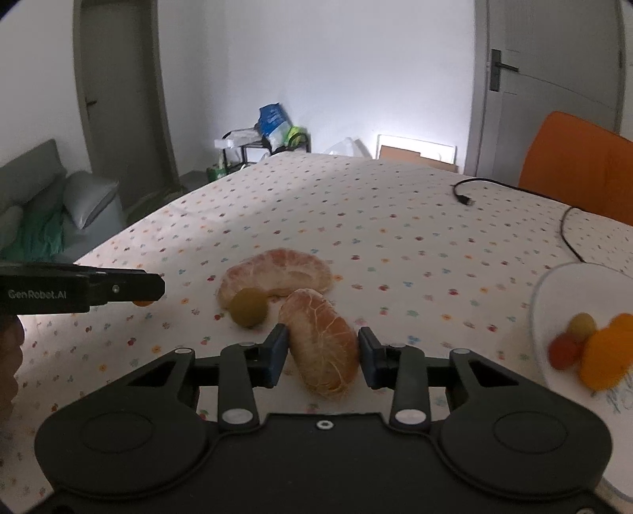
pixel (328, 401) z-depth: 14.9cm
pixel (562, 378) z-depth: 13.2cm
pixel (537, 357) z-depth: 11.9cm
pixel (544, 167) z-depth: 45.9cm
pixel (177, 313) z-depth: 20.6cm
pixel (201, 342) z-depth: 18.5cm
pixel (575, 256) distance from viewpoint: 24.5cm
